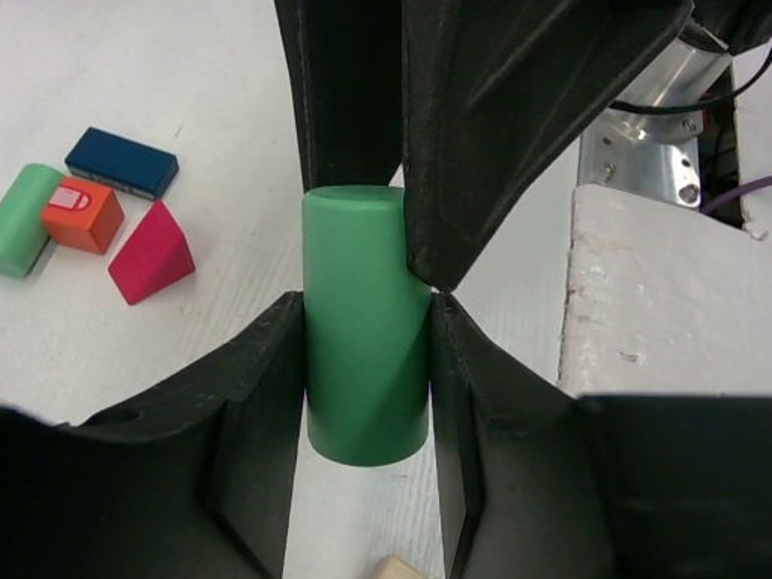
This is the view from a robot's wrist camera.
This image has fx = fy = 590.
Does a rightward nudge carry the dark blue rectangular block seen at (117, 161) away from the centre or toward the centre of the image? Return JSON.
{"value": "toward the centre"}
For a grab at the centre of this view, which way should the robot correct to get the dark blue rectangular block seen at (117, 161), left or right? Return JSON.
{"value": "left"}
